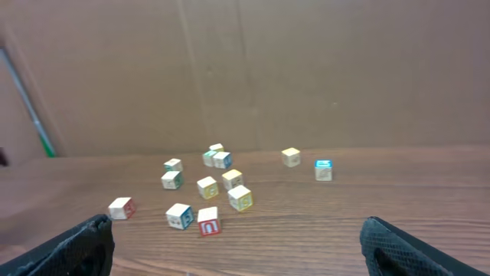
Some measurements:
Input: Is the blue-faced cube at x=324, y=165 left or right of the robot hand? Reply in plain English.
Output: From the hand's current position, the blue-faced cube at x=324, y=165 is to the right.
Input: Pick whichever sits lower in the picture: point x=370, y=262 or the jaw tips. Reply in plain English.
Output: In the picture, point x=370, y=262 appears lower than the jaw tips.
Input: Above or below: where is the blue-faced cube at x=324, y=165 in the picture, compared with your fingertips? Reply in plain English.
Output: The blue-faced cube at x=324, y=165 appears above the fingertips in the picture.
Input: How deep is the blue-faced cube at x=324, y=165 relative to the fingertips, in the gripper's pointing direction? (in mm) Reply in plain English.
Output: The blue-faced cube at x=324, y=165 lies ahead of the gripper tips, along the gripper axis, by 338 mm.
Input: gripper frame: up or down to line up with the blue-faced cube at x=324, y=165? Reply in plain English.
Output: For pointing at the blue-faced cube at x=324, y=165, the required vertical shift in the gripper frame is down.
